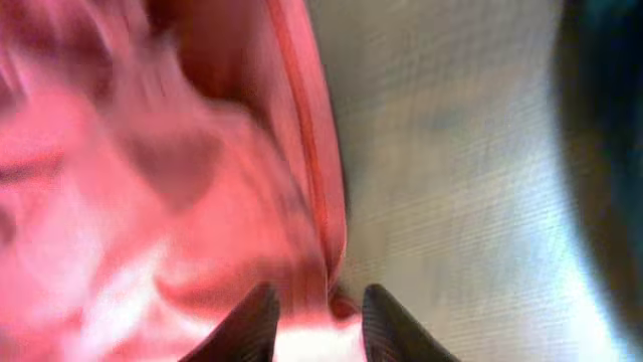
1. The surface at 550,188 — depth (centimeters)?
10.2 cm
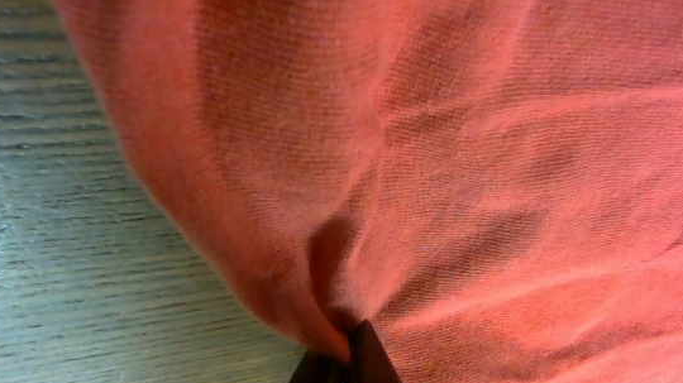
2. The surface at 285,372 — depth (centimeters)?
10.1 cm
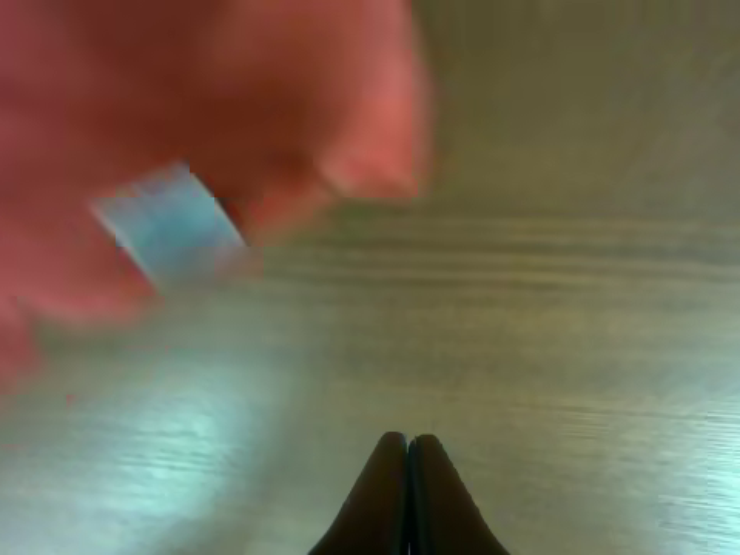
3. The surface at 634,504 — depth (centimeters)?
26.2 cm
